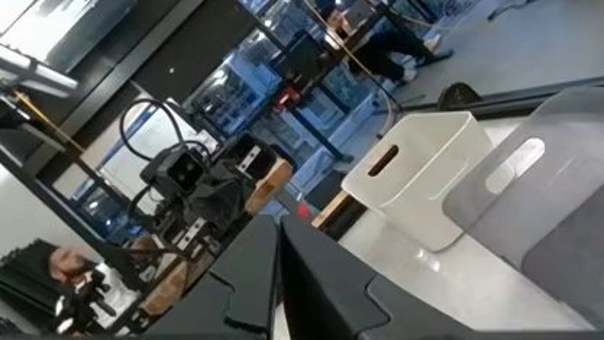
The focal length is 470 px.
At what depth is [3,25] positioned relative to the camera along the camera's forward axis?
2.513 meters

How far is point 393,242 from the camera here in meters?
0.541

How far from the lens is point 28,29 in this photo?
2673 millimetres

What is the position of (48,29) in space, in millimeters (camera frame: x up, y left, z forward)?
(886, 1593, 2780)

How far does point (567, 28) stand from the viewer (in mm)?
2558

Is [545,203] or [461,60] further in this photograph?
[461,60]

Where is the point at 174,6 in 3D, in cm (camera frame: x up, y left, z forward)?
(118.9, 92.5, 332.3)

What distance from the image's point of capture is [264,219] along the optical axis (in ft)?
0.341

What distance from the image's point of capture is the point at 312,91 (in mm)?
3549

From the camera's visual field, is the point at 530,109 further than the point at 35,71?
No

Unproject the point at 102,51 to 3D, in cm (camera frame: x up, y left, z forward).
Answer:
(85.7, 143.9, 324.0)

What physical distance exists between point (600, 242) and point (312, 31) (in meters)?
3.368

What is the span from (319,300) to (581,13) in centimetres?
297.2

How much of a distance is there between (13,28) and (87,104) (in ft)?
2.459

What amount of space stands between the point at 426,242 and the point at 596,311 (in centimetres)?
19.8

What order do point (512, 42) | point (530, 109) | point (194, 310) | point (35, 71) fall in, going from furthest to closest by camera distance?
point (512, 42) → point (35, 71) → point (530, 109) → point (194, 310)

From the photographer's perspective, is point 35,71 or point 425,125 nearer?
point 425,125

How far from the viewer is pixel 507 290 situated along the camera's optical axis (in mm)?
364

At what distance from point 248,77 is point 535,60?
1.817 meters

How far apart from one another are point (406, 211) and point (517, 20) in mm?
3102

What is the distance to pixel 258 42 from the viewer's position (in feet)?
11.358

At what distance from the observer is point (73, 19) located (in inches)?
111.45

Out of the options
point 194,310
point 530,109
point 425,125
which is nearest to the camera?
point 194,310
